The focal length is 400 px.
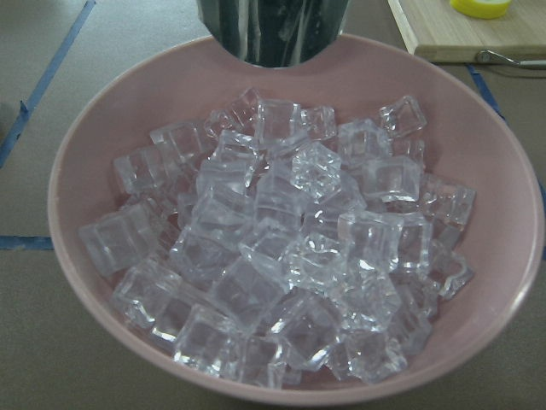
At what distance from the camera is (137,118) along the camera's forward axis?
0.713 feet

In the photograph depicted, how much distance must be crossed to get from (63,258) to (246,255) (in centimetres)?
7.6

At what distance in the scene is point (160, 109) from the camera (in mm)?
228

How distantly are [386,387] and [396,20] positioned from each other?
16.51 inches

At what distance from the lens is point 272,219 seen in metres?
0.198

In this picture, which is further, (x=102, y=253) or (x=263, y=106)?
(x=263, y=106)

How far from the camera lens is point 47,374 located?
20.5 centimetres

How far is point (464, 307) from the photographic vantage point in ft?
0.567

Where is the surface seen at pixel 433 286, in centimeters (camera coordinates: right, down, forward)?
(7.6, 3.7, 18.8)

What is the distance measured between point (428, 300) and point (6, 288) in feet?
0.771

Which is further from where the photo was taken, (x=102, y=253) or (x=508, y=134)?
(x=508, y=134)

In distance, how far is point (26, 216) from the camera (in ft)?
0.870

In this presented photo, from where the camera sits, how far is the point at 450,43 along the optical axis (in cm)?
38.2

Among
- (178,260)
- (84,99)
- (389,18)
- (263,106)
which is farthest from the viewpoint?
(389,18)

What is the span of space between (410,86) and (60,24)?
1.242ft

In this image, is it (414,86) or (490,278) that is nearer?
(490,278)

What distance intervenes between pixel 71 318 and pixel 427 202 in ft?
0.682

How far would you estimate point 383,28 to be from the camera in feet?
1.399

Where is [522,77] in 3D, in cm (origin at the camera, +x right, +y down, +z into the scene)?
(23.9, -12.5, 38.0)

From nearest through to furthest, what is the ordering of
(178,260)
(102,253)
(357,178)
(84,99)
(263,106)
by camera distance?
(102,253) < (178,260) < (357,178) < (263,106) < (84,99)

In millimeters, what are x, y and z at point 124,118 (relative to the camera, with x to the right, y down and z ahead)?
(-79, -47, 209)

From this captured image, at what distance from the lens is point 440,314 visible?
17.8 cm

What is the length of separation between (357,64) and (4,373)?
257 mm
